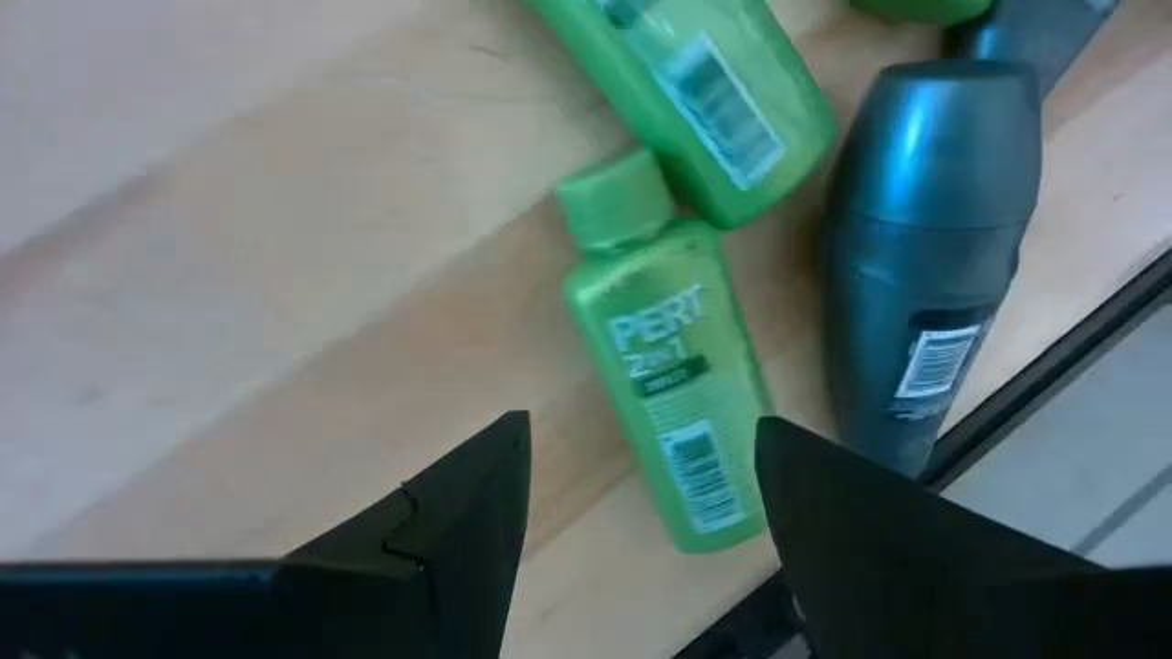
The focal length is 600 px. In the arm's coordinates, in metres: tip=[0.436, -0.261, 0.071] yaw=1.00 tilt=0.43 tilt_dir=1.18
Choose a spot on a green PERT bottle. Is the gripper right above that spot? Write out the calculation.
Green PERT bottle: pixel (660, 392)
Spot straight below the gripper: (554, 364)
Offset right in the picture ≈ 0.015 m
Offset up in the picture ≈ -0.001 m
Picture right, in the arm's axes = (cos(yaw), sin(yaw)) = (cos(1.00), sin(1.00)) = (0.540, 0.841)
Picture up, in the arm's axes = (-sin(yaw), cos(yaw)) = (-0.841, 0.540)
Move = offset right · picture right + offset up · picture up = 0.015 · (0.540, 0.841) + (-0.001) · (-0.841, 0.540) = (0.009, 0.012) m
Goal = tip + move = (0.436, -0.261) + (0.009, 0.012) = (0.445, -0.249) m
Distance to move = √(0.009² + 0.012²) = 0.015 m
Lined up (within 0.02 m)? 0.015 < 0.02, so yes
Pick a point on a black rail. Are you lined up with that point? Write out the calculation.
Black rail: pixel (1081, 348)
Spot straight below the gripper: (554, 364)
Offset right in the picture ≈ 0.200 m
Offset up in the picture ≈ -0.018 m (as if seen from straight overhead; perspective puts the point's pixel above the landing spot)
Picture right, in the arm's axes = (cos(yaw), sin(yaw)) = (cos(1.00), sin(1.00)) = (0.540, 0.841)
Picture up, in the arm's axes = (-sin(yaw), cos(yaw)) = (-0.841, 0.540)
Move = offset right · picture right + offset up · picture up = 0.200 · (0.540, 0.841) + (-0.018) · (-0.841, 0.540) = (0.123, 0.158) m
Goal = tip + move = (0.436, -0.261) + (0.123, 0.158) = (0.559, -0.103) m
Distance to move = √(0.123² + 0.158²) = 0.200 m
Lined up (within 0.02 m)? 0.200 ≥ 0.02, so no
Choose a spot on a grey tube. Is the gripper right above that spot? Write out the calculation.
Grey tube: pixel (925, 240)
Spot straight below the gripper: (554, 364)
Offset right in the picture ≈ 0.072 m
Offset up in the picture ≈ 0.032 m
Picture right, in the arm's axes = (cos(yaw), sin(yaw)) = (cos(1.00), sin(1.00)) = (0.540, 0.841)
Picture up, in the arm's axes = (-sin(yaw), cos(yaw)) = (-0.841, 0.540)
Move = offset right · picture right + offset up · picture up = 0.072 · (0.540, 0.841) + 0.032 · (-0.841, 0.540) = (0.012, 0.078) m
Goal = tip + move = (0.436, -0.261) + (0.012, 0.078) = (0.448, -0.183) m
Distance to move = √(0.012² + 0.078²) = 0.079 m
Lined up (within 0.02 m)? 0.079 ≥ 0.02, so no
